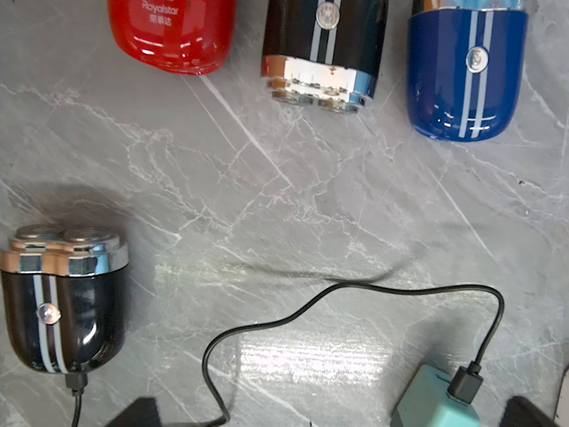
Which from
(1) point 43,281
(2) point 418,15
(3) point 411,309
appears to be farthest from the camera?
(3) point 411,309

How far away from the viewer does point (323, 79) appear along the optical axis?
160 millimetres

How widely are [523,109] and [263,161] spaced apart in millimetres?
149

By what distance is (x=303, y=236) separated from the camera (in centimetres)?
20.6

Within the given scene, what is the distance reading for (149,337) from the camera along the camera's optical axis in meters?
0.225

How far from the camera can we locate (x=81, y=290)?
0.188 meters

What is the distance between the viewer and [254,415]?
8.98 inches

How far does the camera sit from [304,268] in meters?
0.209

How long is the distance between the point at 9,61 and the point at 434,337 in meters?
0.274

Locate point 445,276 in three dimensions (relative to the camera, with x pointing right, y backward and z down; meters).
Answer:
(0.098, -0.203, 0.035)

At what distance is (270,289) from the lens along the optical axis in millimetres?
213

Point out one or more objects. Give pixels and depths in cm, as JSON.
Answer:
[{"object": "loose teal adapter", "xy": [435, 425], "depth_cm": 17.7}, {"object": "black shaver", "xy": [62, 305], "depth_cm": 18.9}]

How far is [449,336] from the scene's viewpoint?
8.22 inches

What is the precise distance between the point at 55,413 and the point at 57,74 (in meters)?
0.187

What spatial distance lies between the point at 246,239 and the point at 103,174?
8.4 cm

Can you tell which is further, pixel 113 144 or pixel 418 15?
pixel 113 144

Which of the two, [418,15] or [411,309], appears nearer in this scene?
[418,15]

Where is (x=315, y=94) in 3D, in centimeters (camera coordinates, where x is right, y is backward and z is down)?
(1.6, -16.4, -5.2)
